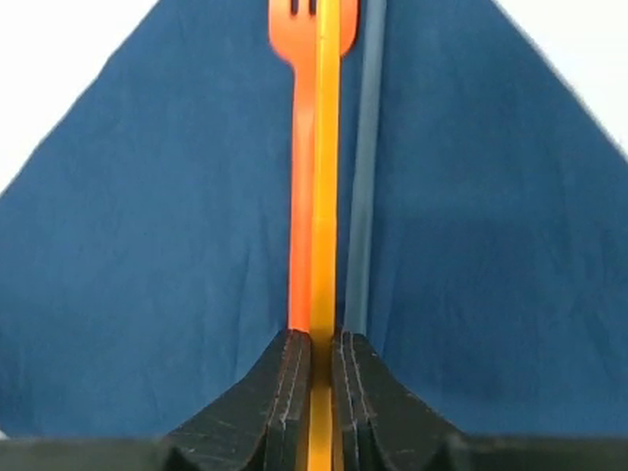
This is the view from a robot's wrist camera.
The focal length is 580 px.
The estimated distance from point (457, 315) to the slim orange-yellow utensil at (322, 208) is 0.051 metres.
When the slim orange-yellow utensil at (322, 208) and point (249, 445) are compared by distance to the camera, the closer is point (249, 445).
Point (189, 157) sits 0.164 metres from the camera.
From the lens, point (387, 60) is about 0.151 metres away.
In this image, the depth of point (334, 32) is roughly 0.144 metres.
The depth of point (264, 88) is 0.157 metres.
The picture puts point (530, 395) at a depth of 0.167 metres.
